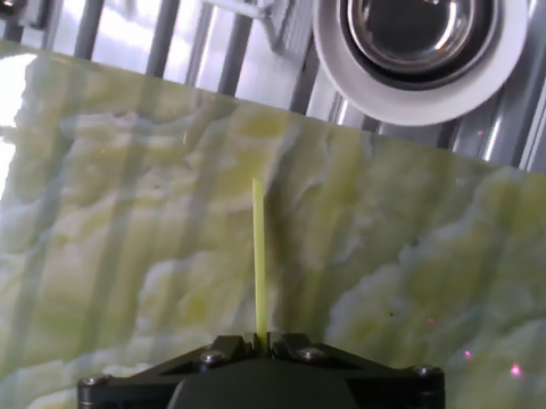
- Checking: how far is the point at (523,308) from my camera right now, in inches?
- 10.8 in
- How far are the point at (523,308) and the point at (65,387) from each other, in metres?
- 0.255 m
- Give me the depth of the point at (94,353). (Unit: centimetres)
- 28.8 cm
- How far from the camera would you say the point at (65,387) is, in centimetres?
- 29.1 cm
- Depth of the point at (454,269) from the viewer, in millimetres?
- 273 mm
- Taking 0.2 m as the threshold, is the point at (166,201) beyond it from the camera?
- Yes
